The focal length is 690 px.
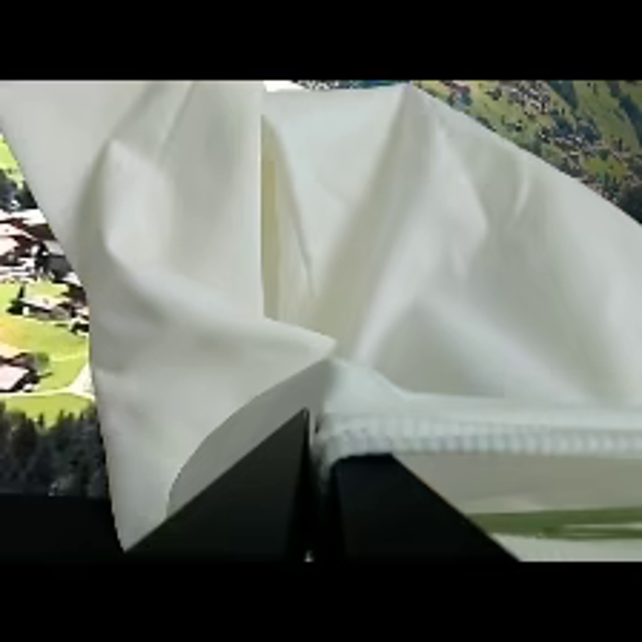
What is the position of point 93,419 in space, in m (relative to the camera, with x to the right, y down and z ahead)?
(-0.097, 0.041, 0.325)

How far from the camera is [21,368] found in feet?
1.011

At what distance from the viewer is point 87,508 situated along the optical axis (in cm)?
32.5

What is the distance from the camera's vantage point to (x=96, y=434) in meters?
0.327

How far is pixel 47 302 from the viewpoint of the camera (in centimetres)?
31.0

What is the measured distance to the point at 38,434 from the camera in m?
0.314

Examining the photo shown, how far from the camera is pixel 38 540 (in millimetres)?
316

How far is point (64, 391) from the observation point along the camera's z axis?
1.041 ft

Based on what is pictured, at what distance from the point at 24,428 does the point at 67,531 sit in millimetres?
53

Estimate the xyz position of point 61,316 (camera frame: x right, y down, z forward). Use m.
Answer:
(-0.108, -0.007, 0.313)

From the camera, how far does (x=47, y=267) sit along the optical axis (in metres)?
0.309

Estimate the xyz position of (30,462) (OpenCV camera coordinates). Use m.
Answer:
(-0.123, 0.060, 0.313)

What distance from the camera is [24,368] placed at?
309mm
